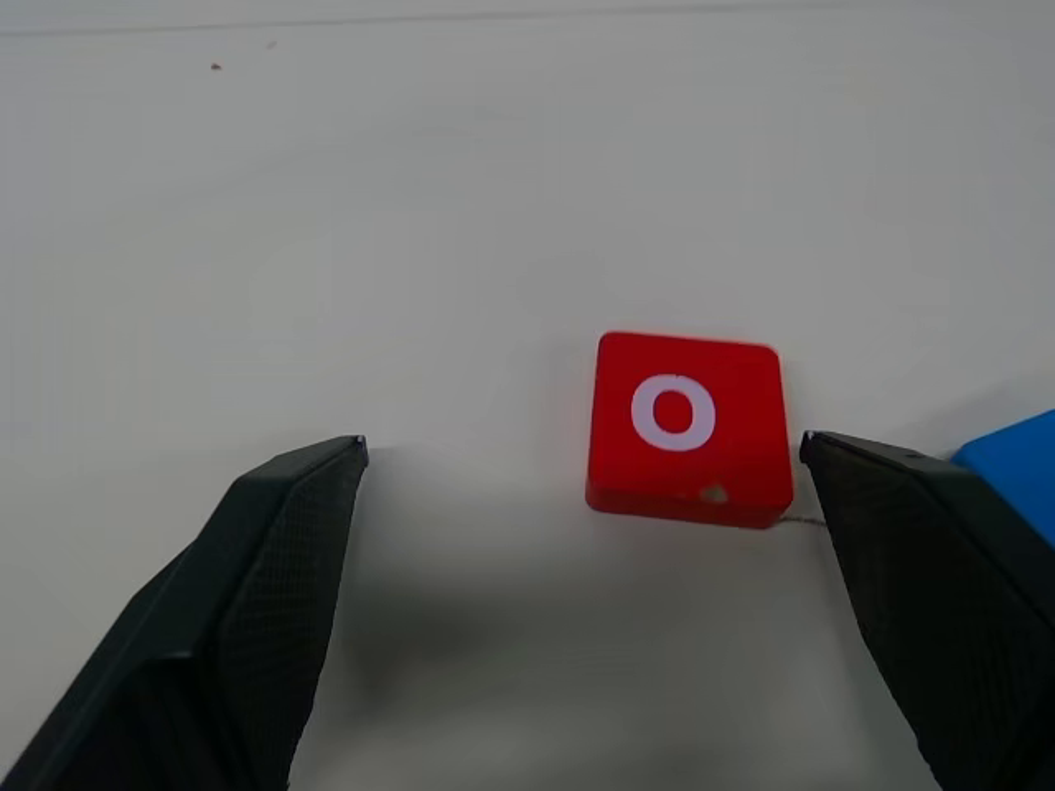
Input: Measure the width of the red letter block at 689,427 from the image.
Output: 3.1 cm.
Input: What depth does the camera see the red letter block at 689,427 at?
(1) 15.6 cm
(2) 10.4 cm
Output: (2) 10.4 cm
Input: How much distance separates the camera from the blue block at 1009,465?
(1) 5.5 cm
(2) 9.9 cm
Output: (2) 9.9 cm
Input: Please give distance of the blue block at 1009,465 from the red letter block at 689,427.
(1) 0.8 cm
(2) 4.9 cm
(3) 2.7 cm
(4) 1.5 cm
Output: (2) 4.9 cm
